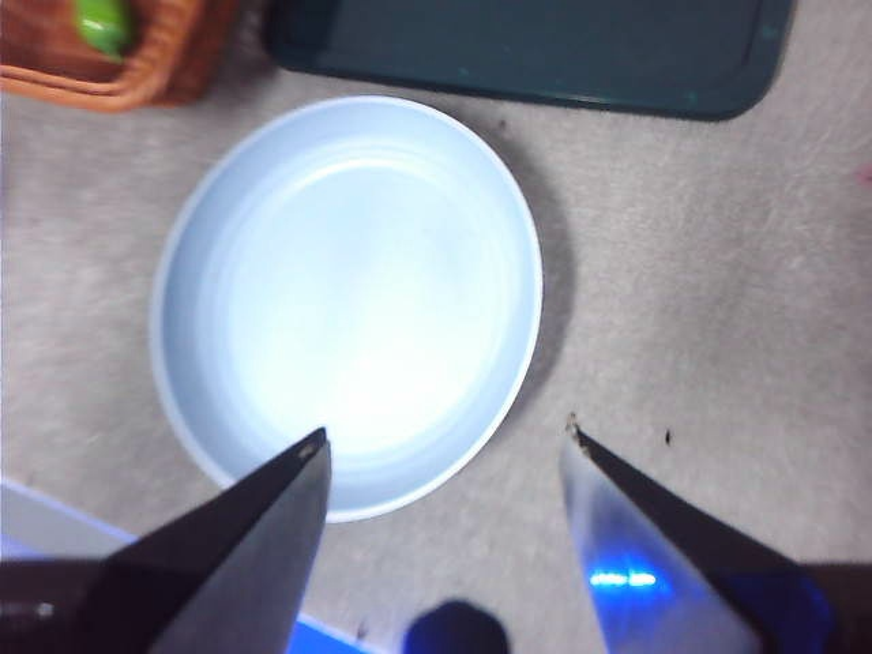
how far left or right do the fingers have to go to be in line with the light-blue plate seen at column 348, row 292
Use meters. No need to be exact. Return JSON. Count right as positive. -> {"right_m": -0.05}
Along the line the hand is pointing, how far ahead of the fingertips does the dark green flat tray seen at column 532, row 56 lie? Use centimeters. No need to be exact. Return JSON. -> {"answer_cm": 22}
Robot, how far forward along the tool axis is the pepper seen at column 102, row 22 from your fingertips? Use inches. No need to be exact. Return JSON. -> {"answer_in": 11}
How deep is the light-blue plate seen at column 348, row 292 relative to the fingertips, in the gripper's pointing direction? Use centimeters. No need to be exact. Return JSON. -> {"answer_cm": 19}
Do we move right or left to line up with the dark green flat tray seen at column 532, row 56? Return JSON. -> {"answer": "right"}
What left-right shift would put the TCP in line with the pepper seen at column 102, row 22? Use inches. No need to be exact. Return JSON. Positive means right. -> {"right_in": -8}
